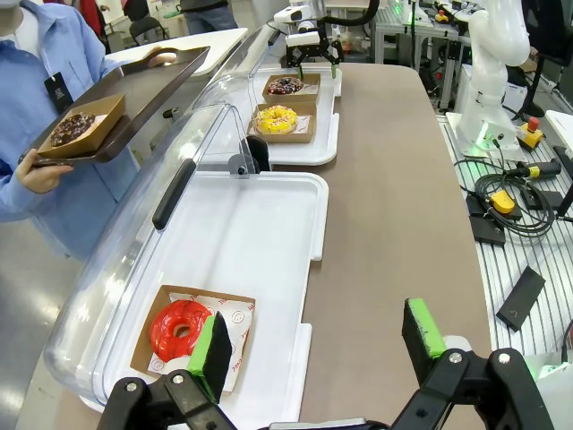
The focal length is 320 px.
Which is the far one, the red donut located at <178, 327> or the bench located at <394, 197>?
The bench.

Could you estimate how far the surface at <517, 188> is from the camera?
80.0 cm.

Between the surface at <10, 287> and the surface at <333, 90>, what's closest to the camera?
The surface at <333, 90>.

